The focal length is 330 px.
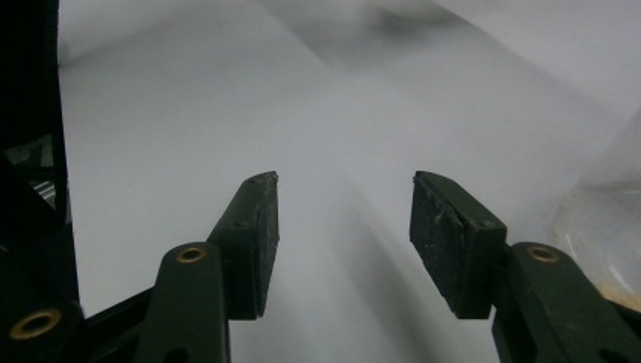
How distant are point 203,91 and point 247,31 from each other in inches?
2.72

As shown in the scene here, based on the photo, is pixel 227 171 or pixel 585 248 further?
pixel 227 171

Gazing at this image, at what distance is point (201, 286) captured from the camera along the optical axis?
0.186 feet

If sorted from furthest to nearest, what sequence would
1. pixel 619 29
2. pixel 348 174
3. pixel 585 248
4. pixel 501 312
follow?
pixel 619 29, pixel 348 174, pixel 585 248, pixel 501 312

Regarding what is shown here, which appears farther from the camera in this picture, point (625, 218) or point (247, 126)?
point (247, 126)

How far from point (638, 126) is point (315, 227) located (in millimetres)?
155

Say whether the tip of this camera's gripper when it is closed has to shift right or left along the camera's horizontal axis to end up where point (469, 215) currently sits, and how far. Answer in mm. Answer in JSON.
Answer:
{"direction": "right", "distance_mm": 24}

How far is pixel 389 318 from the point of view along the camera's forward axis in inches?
4.91

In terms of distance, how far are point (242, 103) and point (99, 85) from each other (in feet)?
0.43

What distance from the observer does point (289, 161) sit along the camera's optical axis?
0.583 ft

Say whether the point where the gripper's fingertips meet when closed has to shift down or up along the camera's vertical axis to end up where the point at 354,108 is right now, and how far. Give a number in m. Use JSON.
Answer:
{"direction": "up", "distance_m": 0.049}

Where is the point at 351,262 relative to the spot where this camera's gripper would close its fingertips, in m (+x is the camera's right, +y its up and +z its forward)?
(0.005, -0.028, 0.028)

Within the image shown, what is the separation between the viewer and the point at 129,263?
6.32 inches

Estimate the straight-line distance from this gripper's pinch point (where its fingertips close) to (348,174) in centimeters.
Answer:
5.4

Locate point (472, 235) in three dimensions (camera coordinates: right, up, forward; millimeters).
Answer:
(32, -11, 69)

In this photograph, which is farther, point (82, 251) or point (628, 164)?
point (82, 251)

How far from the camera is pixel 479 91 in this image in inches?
7.08

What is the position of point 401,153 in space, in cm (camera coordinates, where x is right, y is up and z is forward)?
(4.1, 1.4, 16.6)

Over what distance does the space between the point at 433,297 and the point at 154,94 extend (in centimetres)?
22.2

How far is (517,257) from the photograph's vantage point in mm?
64

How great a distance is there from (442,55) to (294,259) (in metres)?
0.15

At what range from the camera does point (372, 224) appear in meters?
0.15

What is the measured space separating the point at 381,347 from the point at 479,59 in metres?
0.17

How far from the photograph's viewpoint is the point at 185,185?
18.2 centimetres

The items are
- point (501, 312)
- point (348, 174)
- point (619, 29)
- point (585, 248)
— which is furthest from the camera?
point (619, 29)

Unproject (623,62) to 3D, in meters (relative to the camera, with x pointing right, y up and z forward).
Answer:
(0.160, 0.062, 0.172)

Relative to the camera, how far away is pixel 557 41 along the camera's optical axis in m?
0.19
